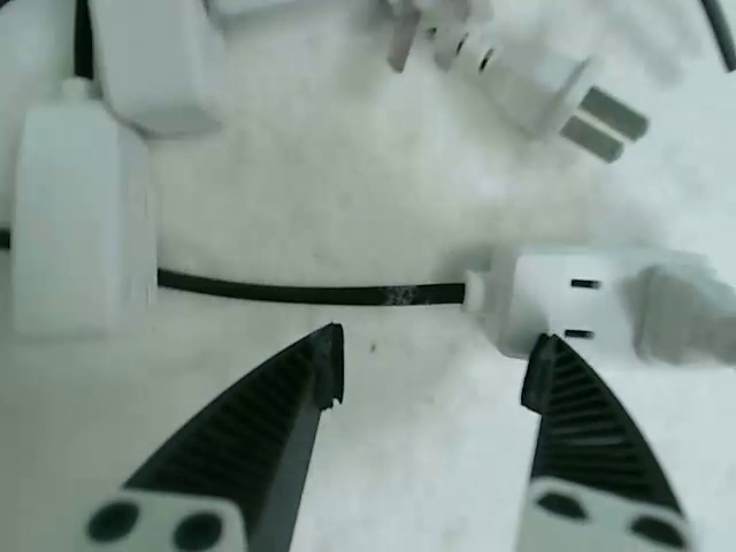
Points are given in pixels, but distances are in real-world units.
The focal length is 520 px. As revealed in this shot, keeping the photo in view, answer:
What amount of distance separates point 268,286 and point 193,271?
0.068 feet

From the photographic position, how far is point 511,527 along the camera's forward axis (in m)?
0.149

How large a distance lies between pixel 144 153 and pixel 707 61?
149mm

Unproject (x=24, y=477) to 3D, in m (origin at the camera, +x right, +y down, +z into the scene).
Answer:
(-0.095, 0.059, 0.147)

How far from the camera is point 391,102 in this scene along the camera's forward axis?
0.138 m

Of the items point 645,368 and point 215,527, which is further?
point 645,368

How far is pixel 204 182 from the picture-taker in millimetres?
140

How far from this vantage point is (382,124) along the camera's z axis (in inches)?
5.45

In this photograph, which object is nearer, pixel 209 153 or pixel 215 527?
pixel 215 527

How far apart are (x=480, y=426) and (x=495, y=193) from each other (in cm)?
6.5

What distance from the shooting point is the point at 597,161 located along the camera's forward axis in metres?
0.138

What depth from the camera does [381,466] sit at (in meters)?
0.148

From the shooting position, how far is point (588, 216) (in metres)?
0.140

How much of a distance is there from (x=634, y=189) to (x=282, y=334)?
0.102 m

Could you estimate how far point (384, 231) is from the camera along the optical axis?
0.141 m

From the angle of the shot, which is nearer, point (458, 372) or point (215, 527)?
point (215, 527)

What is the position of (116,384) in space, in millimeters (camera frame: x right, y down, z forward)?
(-67, 32, 144)

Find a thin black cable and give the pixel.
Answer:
(299, 292)
